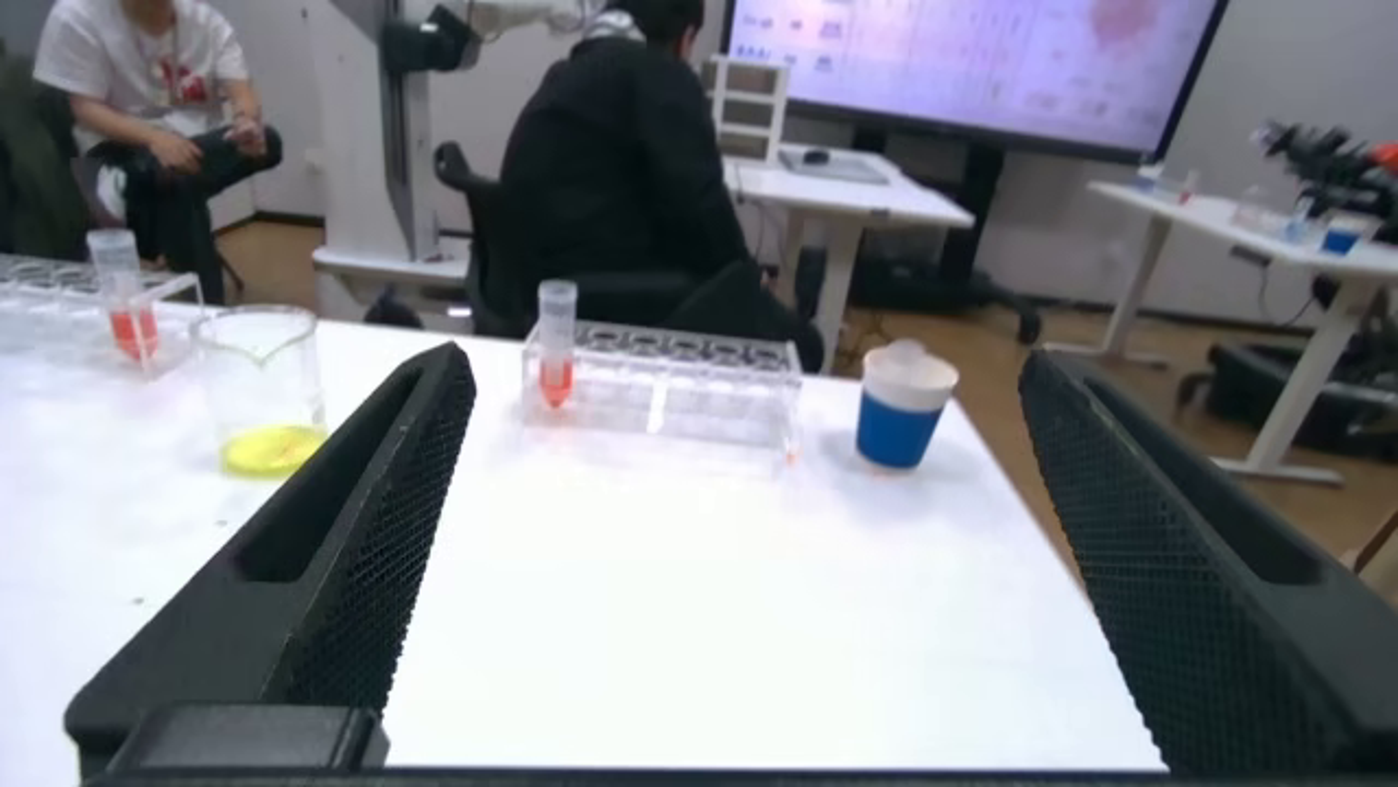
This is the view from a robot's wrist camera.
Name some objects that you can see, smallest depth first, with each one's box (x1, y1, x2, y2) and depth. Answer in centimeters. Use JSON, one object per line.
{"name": "white desk", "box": [0, 324, 1160, 785], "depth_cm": 46.0}
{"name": "clear glass beaker", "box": [192, 306, 328, 477], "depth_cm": 47.9}
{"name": "blue and white paper cup", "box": [856, 341, 959, 470], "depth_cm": 56.8}
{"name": "clear centrifuge tube", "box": [537, 280, 579, 409], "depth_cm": 57.9}
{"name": "clear centrifuge tube", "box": [87, 230, 159, 363], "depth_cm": 58.5}
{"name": "clear plastic tube rack", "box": [522, 321, 802, 461], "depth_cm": 62.4}
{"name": "black office chair", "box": [435, 142, 701, 339], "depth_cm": 130.9}
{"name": "white desk", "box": [725, 151, 974, 369], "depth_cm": 175.0}
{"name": "white desk", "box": [1046, 181, 1398, 485], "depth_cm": 177.1}
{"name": "white desk", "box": [312, 236, 472, 332], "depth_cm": 226.4}
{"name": "large display screen", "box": [727, 0, 1225, 157], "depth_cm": 280.2}

